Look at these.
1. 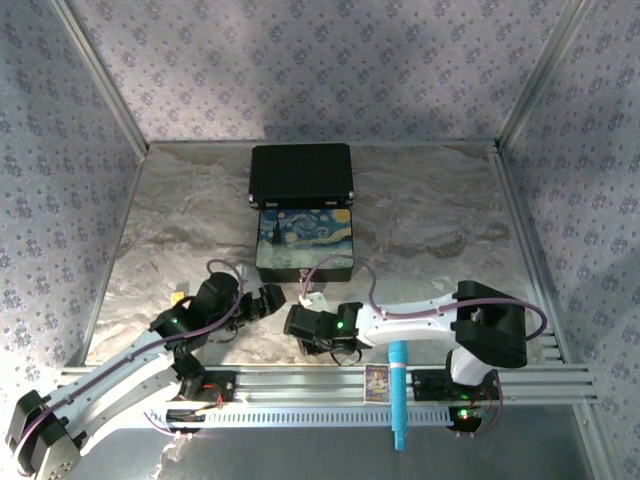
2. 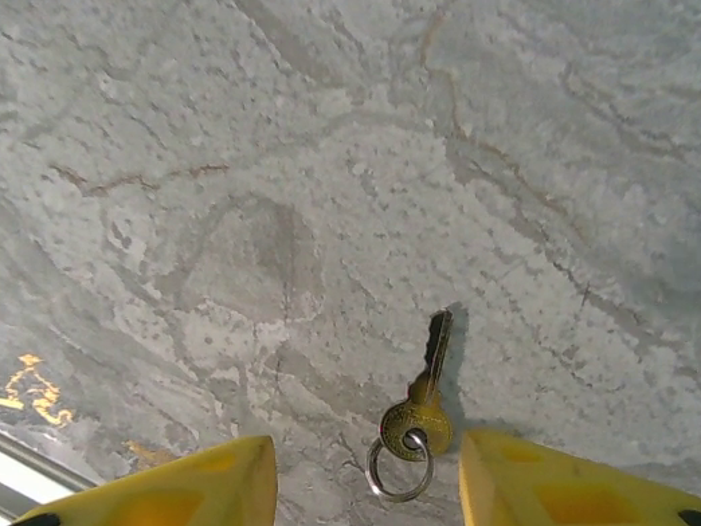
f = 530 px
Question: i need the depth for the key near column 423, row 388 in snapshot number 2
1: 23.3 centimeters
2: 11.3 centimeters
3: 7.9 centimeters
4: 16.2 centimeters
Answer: 2

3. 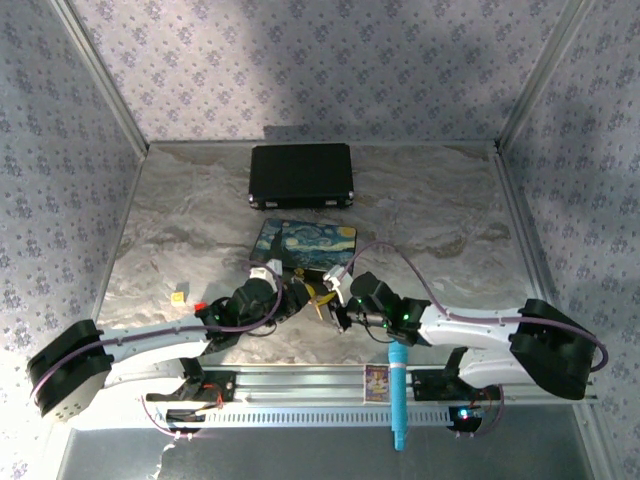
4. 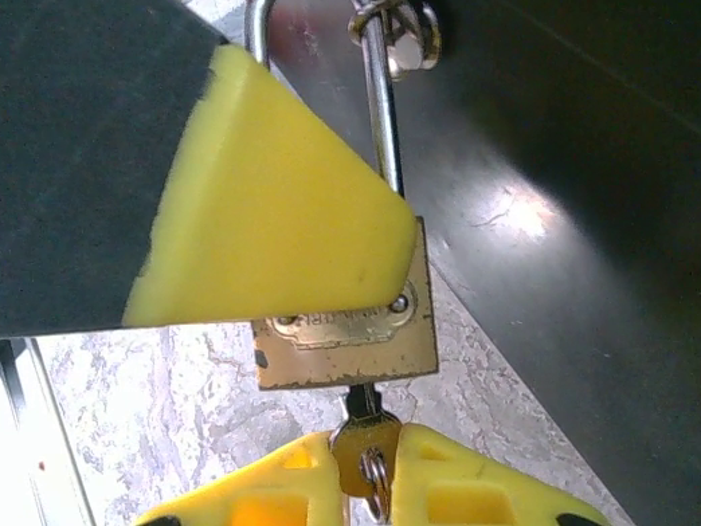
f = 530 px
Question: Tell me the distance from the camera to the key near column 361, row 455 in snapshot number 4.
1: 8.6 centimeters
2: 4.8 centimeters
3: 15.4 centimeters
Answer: 1

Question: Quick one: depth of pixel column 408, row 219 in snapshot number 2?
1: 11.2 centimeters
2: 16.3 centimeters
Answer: 1

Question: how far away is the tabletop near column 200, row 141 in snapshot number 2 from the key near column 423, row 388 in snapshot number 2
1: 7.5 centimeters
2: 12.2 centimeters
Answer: 1

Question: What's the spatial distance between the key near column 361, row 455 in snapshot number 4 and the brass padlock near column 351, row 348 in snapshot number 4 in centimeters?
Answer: 1.8 centimeters

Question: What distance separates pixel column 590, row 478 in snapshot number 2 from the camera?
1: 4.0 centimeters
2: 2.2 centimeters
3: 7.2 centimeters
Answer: 3

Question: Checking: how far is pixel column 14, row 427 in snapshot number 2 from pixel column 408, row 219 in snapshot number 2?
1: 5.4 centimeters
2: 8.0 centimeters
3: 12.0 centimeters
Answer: 3

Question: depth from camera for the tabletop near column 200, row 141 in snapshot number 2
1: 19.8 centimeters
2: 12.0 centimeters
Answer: 2

